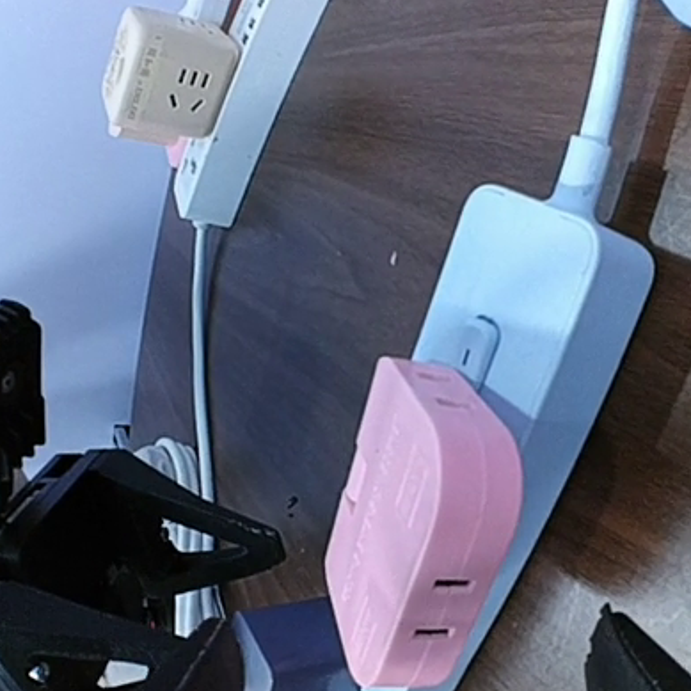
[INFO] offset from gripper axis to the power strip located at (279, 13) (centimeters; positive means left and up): +6.6, +12.5
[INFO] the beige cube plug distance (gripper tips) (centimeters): 28.1
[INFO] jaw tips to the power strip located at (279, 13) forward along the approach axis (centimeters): 25.3
